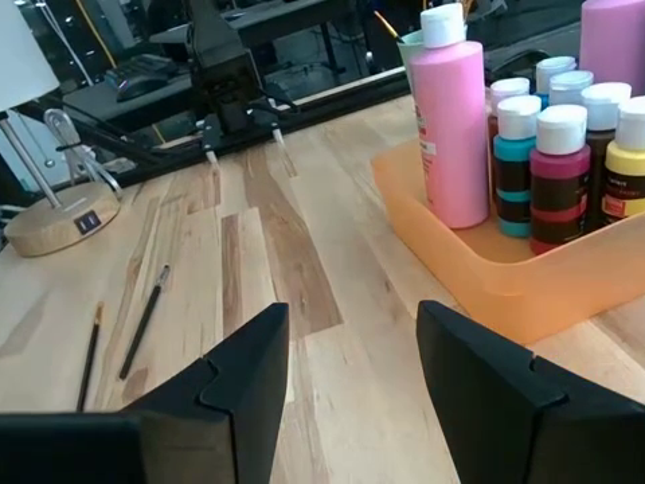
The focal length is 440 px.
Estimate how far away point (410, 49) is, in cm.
50.7
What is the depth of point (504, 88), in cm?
31.8
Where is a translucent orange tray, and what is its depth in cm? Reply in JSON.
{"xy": [579, 274], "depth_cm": 22.6}
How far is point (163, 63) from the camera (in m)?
1.098
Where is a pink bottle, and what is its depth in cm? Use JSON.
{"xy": [449, 124], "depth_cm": 31.0}
